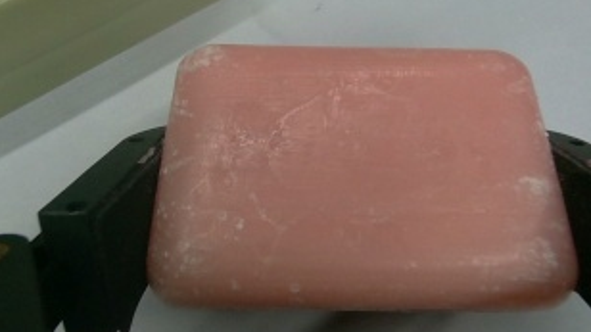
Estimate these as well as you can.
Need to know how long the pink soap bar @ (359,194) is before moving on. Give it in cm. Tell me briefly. At its longest, the pink soap bar @ (359,194) measures roughly 7.2 centimetres.
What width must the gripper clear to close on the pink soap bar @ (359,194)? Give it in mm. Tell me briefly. The width across the pink soap bar @ (359,194) works out to 48 millimetres.
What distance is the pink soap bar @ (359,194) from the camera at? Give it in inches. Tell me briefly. The estimated depth of the pink soap bar @ (359,194) from the camera is 2.8 inches.
